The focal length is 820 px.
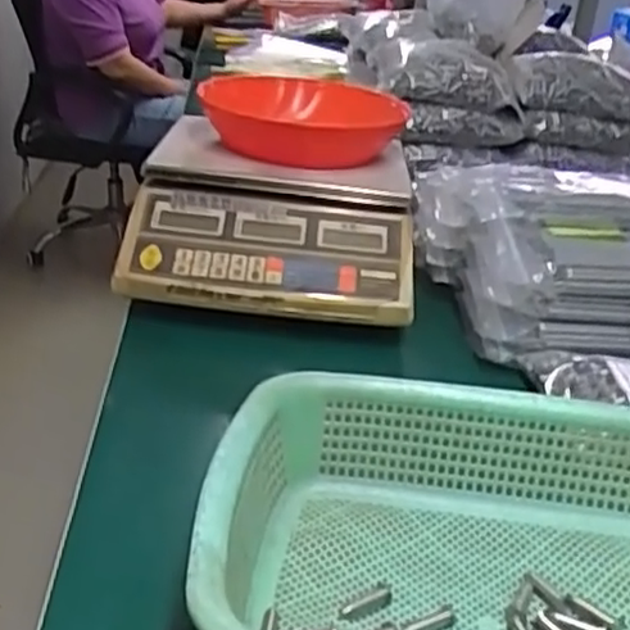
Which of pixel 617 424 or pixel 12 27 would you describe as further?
pixel 12 27

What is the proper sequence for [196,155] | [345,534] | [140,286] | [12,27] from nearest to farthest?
[345,534], [140,286], [196,155], [12,27]

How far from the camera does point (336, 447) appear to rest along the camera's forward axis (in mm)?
503

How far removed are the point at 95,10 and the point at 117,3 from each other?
0.191 ft

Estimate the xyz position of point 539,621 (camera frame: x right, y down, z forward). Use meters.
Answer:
(0.119, 0.162, 0.430)

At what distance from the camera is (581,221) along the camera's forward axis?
0.71 m

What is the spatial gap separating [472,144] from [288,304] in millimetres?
449

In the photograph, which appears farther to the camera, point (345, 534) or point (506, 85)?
point (506, 85)

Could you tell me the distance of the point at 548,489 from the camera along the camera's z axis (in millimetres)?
505

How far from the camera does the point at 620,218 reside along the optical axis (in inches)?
27.87

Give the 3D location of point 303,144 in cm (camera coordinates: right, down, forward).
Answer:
(-1.1, -15.6, 75.7)

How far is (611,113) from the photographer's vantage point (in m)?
1.04

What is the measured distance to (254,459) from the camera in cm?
43.9

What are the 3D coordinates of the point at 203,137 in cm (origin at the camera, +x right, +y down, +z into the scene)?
(-10.9, -17.3, 80.8)

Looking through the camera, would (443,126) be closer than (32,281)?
Yes

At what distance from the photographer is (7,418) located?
190.5 cm

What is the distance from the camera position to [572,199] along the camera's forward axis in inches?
28.07

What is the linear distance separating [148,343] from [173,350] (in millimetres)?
22

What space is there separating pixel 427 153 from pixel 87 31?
1197 mm

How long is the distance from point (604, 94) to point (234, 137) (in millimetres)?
507

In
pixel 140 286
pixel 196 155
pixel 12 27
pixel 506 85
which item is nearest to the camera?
pixel 140 286

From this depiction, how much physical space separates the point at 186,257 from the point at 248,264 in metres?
0.05

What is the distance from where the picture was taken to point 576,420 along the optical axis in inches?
19.19
